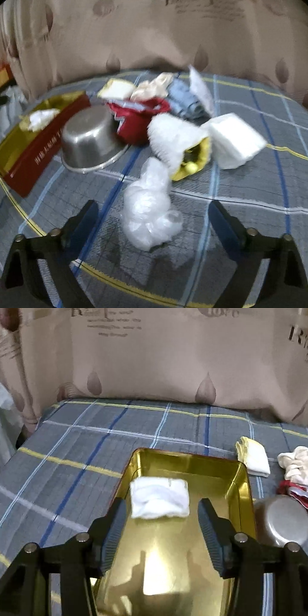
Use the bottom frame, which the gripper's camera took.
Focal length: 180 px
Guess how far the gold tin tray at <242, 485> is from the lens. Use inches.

Roughly 10.0 in.

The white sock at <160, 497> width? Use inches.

The white sock at <160, 497>: about 3.1 in.

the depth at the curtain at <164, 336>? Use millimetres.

About 335 mm from the camera.

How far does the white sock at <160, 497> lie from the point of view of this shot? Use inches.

Its depth is about 9.3 in.

